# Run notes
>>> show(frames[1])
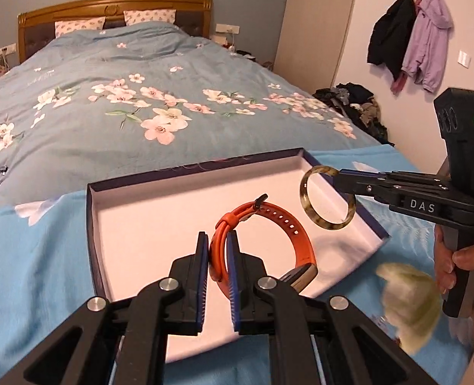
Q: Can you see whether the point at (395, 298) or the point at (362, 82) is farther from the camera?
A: point at (362, 82)
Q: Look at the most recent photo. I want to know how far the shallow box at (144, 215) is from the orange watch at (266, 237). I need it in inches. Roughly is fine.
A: 5
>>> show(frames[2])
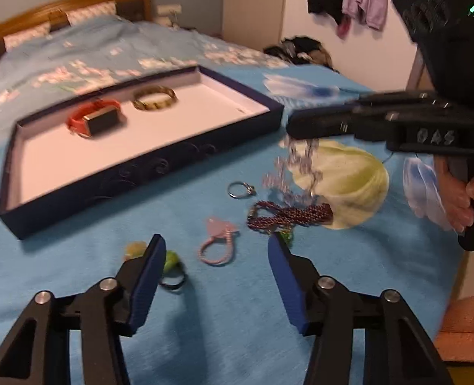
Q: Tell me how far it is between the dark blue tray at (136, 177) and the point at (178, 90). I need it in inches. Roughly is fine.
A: 8
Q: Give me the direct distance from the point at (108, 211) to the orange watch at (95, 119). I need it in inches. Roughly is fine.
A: 5
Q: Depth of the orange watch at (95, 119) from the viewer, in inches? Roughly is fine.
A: 8
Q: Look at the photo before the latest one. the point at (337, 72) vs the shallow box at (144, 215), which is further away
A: point at (337, 72)
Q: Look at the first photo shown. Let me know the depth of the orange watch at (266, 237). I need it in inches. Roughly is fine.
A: 10
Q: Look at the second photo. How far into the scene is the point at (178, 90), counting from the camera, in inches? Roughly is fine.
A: 13
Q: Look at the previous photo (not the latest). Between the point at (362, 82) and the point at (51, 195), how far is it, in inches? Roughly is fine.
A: 80
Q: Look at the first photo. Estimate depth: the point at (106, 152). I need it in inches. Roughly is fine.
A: 15
